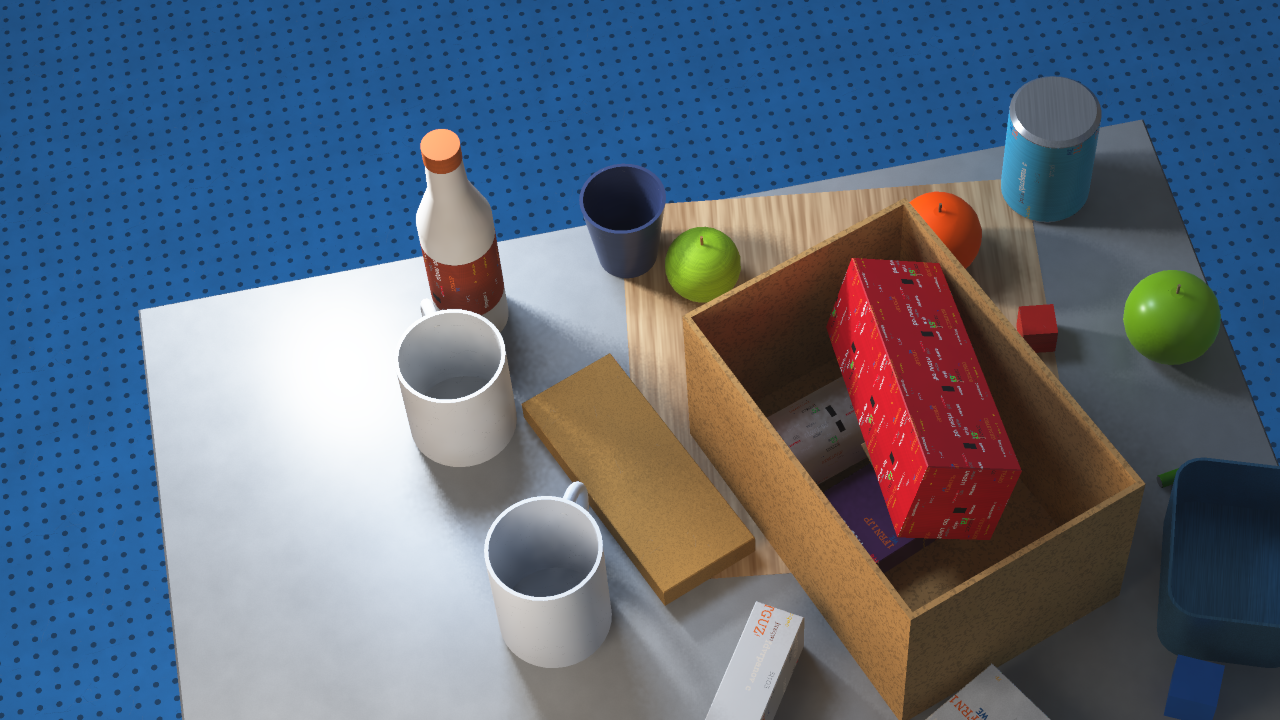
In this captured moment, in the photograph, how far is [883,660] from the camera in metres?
1.84

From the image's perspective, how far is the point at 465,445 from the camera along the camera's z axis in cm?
199.1

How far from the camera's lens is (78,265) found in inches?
120.90

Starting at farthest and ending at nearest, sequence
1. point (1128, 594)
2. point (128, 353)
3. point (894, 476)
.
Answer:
point (128, 353), point (1128, 594), point (894, 476)

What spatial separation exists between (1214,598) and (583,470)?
19.47 inches

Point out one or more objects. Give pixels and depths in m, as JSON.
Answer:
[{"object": "box", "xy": [639, 479], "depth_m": 1.977}]

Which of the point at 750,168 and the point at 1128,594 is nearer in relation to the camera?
the point at 1128,594

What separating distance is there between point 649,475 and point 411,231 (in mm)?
1158

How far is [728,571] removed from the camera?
1.96 meters

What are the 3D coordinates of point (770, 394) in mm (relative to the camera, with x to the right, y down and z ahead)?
(105, 28, 2036)

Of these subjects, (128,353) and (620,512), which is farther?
(128,353)

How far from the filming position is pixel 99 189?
313.2 cm

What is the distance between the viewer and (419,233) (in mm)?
1977

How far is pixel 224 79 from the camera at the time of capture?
126.69 inches

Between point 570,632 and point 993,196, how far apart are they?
55.4cm

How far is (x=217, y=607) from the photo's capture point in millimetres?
1960

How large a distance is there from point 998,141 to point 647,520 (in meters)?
1.29

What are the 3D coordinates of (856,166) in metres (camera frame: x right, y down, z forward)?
(0.265, -0.237, 3.093)
